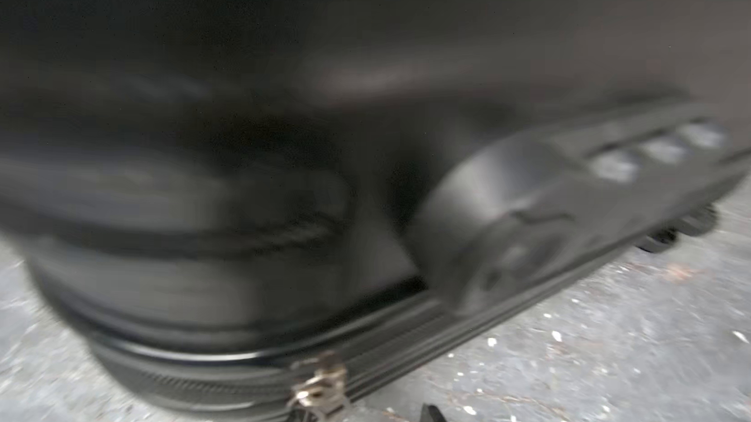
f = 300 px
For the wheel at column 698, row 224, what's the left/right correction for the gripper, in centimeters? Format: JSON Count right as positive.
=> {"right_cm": 31.0}
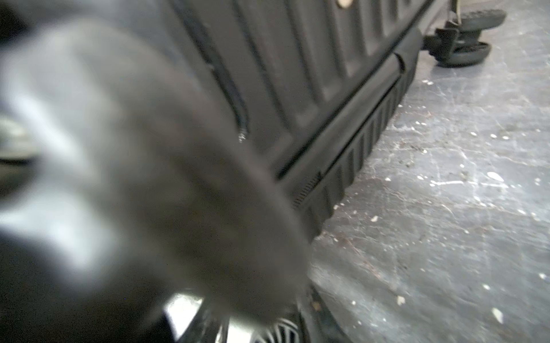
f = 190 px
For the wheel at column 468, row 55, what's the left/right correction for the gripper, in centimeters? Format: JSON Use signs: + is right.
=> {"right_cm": 24.9}
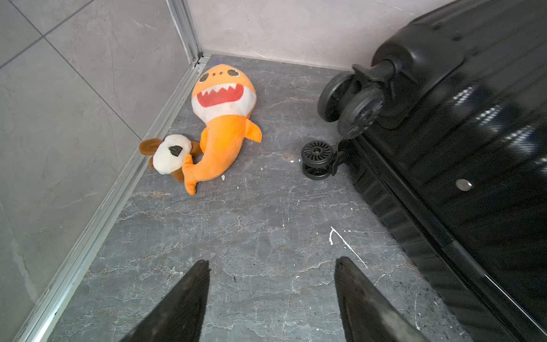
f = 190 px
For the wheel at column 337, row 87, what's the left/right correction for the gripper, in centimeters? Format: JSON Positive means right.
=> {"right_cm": 6.1}
